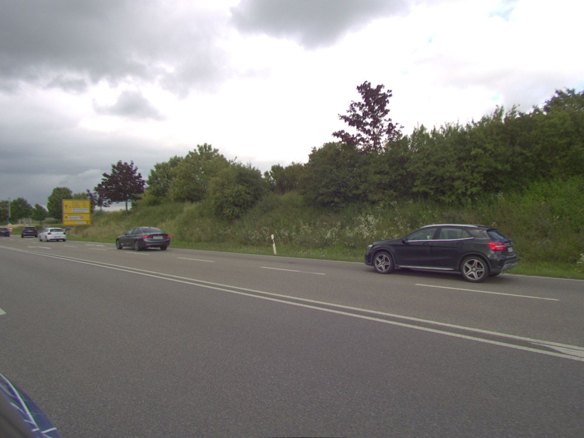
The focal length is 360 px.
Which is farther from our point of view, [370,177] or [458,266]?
[370,177]

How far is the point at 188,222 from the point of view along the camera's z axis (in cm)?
3500

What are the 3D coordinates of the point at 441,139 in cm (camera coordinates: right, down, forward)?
(743, -382, 1772)

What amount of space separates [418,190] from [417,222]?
5.74ft

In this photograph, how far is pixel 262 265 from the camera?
1401cm

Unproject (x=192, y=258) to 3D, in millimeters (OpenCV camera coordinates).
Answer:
(-4834, 1846, 17960)

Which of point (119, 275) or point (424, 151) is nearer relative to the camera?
point (119, 275)

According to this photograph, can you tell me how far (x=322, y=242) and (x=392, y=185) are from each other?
5581mm

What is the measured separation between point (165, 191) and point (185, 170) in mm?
14305

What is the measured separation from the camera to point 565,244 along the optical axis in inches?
506

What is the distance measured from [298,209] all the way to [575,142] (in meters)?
16.5

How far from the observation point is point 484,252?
29.9 ft

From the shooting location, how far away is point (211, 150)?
4797 cm

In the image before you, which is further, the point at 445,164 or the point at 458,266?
the point at 445,164

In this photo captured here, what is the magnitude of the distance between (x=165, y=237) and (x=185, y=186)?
2718cm

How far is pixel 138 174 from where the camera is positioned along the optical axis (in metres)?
52.3

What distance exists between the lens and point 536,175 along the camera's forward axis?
17497 mm

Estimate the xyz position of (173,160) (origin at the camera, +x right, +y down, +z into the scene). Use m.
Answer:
(-19.48, -9.31, 60.82)

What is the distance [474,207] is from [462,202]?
86cm

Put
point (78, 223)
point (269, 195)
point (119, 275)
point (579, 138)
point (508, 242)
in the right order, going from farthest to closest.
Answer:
1. point (78, 223)
2. point (269, 195)
3. point (579, 138)
4. point (119, 275)
5. point (508, 242)

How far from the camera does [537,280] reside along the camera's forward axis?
9.64 metres

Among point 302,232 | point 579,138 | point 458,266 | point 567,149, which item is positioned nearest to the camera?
point 458,266

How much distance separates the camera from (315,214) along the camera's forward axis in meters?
24.0
